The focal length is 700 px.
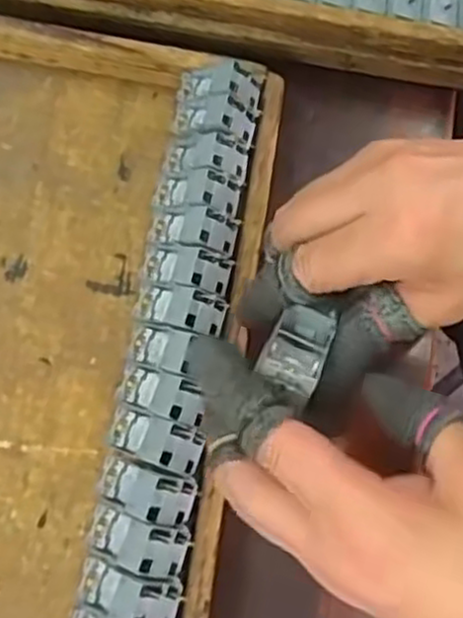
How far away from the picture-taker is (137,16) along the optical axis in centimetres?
47.7

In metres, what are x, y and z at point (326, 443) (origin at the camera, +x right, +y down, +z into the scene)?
(0.035, 0.046, 0.268)

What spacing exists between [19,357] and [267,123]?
0.683ft

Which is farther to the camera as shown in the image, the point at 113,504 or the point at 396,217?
the point at 113,504

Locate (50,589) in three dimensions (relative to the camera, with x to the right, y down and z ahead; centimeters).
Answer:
(-9.6, 14.7, 44.5)

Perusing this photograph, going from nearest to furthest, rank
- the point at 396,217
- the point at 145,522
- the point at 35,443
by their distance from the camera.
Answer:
the point at 396,217 < the point at 145,522 < the point at 35,443

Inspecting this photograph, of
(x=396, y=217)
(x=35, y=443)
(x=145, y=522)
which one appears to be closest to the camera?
(x=396, y=217)

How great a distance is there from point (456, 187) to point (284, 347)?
0.096 metres

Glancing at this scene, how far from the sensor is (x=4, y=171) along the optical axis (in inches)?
18.41

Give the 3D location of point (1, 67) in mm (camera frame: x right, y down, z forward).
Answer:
(-157, -166, 474)

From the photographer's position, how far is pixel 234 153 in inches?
17.05

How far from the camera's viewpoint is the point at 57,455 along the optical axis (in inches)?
17.77

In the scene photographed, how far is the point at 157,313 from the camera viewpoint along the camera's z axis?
43.6 cm

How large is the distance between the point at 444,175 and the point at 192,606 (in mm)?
275

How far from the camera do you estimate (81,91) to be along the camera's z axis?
476mm

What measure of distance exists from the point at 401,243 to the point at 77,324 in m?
0.258

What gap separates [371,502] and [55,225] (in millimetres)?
287

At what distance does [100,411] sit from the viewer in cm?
45.5

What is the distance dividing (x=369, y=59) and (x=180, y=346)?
235 millimetres

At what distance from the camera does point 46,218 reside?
46.4cm

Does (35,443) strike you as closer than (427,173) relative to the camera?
No

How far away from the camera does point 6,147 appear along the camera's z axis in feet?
1.543
